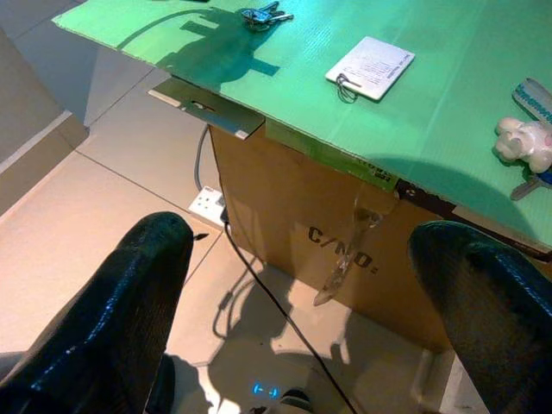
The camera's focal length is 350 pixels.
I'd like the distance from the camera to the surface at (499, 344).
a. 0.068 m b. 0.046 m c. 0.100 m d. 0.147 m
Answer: a
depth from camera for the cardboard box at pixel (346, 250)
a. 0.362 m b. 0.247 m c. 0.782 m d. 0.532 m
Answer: d
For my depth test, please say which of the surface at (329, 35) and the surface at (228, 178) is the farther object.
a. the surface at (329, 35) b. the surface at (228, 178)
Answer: b
